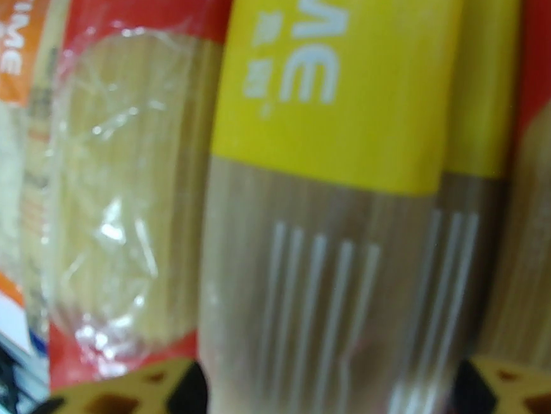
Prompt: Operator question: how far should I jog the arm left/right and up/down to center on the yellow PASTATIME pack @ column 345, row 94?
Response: Right 1 mm, then up 61 mm

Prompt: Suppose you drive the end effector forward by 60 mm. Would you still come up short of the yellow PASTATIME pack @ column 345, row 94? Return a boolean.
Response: False

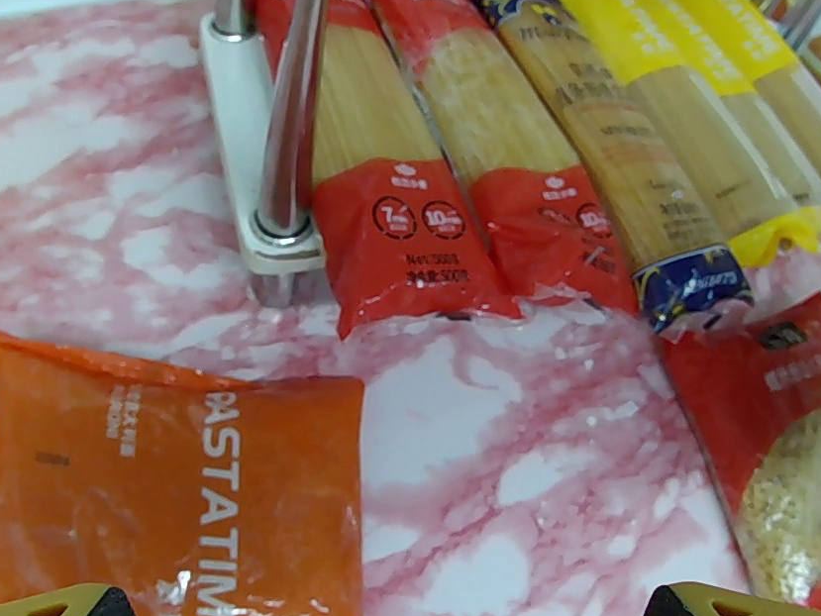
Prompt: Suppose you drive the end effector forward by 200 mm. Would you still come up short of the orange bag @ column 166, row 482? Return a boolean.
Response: False

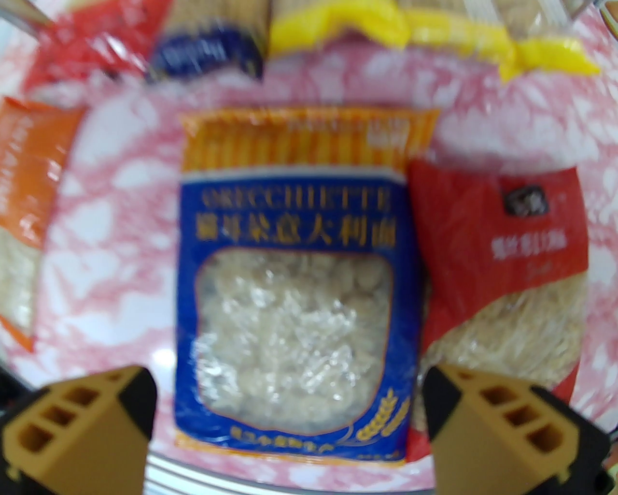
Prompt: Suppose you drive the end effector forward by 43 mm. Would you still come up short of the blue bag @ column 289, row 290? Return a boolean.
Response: True

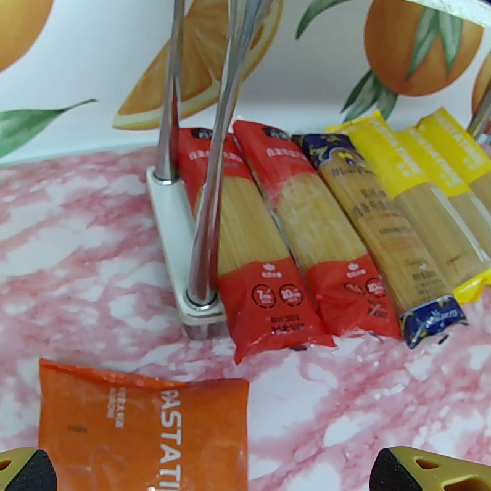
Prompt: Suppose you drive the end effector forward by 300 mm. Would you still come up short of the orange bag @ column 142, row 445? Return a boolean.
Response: False

